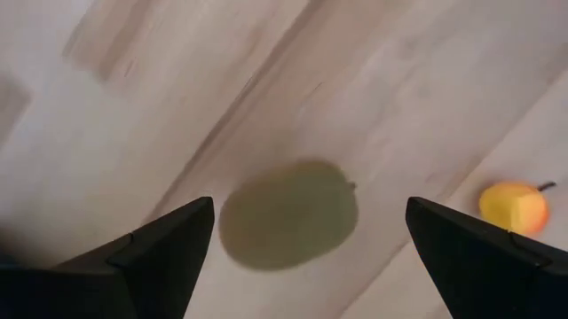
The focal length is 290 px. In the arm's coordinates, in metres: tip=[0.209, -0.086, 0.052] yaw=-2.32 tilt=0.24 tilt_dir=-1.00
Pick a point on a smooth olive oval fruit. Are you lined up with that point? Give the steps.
Smooth olive oval fruit: pixel (288, 213)
Spot straight below the gripper: (296, 182)
Error right in the image ~ -0.005 m
Error up in the image ~ -0.021 m
Image right, in the arm's axes = (cos(yaw), sin(yaw)) = (cos(-2.32), sin(-2.32)) = (-0.681, -0.732)
Image up, in the arm's axes = (-sin(yaw), cos(yaw)) = (0.732, -0.681)
Move = error right * image right + error up * image up = -0.005 * (-0.681, -0.732) + (-0.021) * (0.732, -0.681) = (-0.012, 0.018) m
Target = tip + move = (0.209, -0.086) + (-0.012, 0.018) = (0.197, -0.068) m
Length of the move = sqrt((-0.012)**2 + 0.018**2) = 0.022 m
Lined up (within 0.02 m)? 0.022 >= 0.02, so no
